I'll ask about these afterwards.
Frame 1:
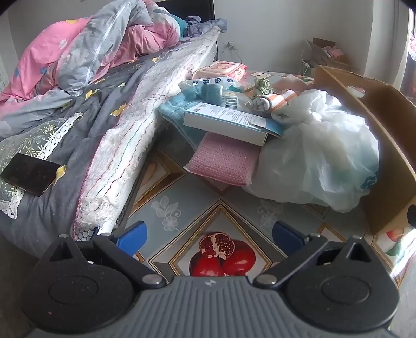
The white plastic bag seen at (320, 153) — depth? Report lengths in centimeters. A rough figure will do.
It's about 21cm away.
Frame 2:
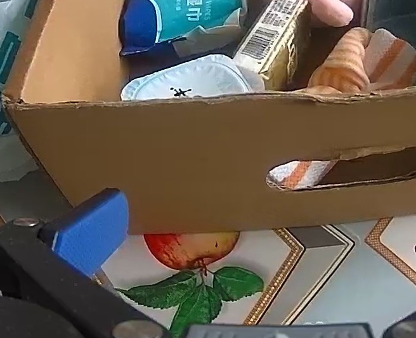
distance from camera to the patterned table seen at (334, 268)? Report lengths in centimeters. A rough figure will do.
The patterned table seen at (334, 268) sits about 26cm away.
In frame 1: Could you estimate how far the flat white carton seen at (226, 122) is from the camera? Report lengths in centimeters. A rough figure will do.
That's 24cm.
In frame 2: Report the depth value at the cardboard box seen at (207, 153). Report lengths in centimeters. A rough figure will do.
It's roughly 20cm from the lens.
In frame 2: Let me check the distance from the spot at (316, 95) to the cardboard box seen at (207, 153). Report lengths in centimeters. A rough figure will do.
~6cm
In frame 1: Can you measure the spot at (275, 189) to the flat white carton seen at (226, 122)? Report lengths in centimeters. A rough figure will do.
My estimate is 11cm.
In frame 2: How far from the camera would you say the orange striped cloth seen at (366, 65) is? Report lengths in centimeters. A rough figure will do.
Around 27cm.
